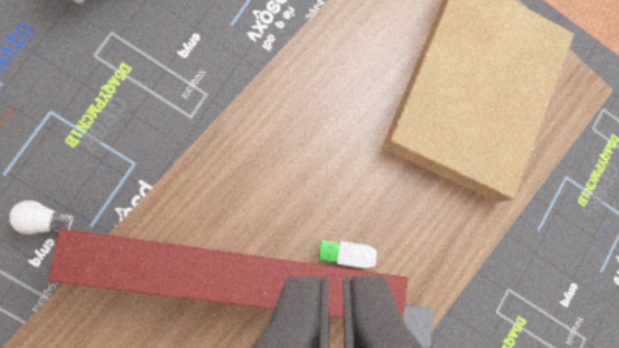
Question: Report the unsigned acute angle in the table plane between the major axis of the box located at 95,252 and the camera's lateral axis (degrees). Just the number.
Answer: 8

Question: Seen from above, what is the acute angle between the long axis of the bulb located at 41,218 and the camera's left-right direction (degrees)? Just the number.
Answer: 10

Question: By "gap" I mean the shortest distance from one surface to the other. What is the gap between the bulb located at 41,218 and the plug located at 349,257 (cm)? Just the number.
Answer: 15.0

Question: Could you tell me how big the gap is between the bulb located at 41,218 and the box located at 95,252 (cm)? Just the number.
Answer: 0.7

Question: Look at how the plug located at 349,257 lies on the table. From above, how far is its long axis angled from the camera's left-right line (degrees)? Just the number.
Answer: 9

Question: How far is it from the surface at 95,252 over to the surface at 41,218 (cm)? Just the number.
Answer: 6.0

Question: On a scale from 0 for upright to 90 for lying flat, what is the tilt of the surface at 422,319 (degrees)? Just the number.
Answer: 90

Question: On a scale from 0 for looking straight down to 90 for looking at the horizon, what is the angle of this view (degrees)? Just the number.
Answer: 12

